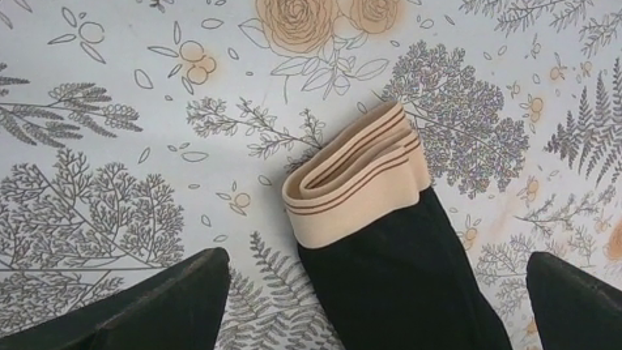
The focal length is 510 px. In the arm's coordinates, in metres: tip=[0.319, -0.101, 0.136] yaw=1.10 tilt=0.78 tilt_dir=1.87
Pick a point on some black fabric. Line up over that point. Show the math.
Black fabric: at (420, 331)
Where the gripper would land: (235, 163)
Offset right in the picture ≈ 0.097 m
Offset up in the picture ≈ -0.121 m
Picture right, in the arm's axes = (cos(yaw), sin(yaw)) = (cos(1.10), sin(1.10)) = (0.454, 0.891)
Picture up, in the arm's axes = (-sin(yaw), cos(yaw)) = (-0.891, 0.454)
Move = offset right × picture right + offset up × picture up = 0.097 × (0.454, 0.891) + (-0.121) × (-0.891, 0.454) = (0.152, 0.031) m
New position = tip + move = (0.319, -0.101) + (0.152, 0.031) = (0.471, -0.070) m
Length of the move = √(0.152² + 0.031²) = 0.155 m
Lined up before the move (within 0.02 m)? 0.155 ≥ 0.02, so no
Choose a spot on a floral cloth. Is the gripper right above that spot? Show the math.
Floral cloth: at (180, 37)
Where the gripper would land: (235, 163)
Offset right in the picture ≈ -0.018 m
Offset up in the picture ≈ 0.057 m
Picture right, in the arm's axes = (cos(yaw), sin(yaw)) = (cos(1.10), sin(1.10)) = (0.454, 0.891)
Picture up, in the arm's axes = (-sin(yaw), cos(yaw)) = (-0.891, 0.454)
Move = offset right × picture right + offset up × picture up = -0.018 × (0.454, 0.891) + 0.057 × (-0.891, 0.454) = (-0.059, 0.010) m
New position = tip + move = (0.319, -0.101) + (-0.059, 0.010) = (0.260, -0.091) m
Length of the move = √((-0.059)² + 0.010²) = 0.060 m
Lined up (within 0.02 m)? 0.060 ≥ 0.02, so no
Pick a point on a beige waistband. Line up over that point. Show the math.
Beige waistband: at (370, 174)
Where the gripper would land: (235, 163)
Offset right in the picture ≈ 0.054 m
Offset up in the picture ≈ -0.007 m
Picture right, in the arm's axes = (cos(yaw), sin(yaw)) = (cos(1.10), sin(1.10)) = (0.454, 0.891)
Picture up, in the arm's axes = (-sin(yaw), cos(yaw)) = (-0.891, 0.454)
Move = offset right × picture right + offset up × picture up = 0.054 × (0.454, 0.891) + (-0.007) × (-0.891, 0.454) = (0.031, 0.045) m
New position = tip + move = (0.319, -0.101) + (0.031, 0.045) = (0.350, -0.056) m
Length of the move = √(0.031² + 0.045²) = 0.055 m
Lined up before the move (within 0.02 m)? 0.055 ≥ 0.02, so no
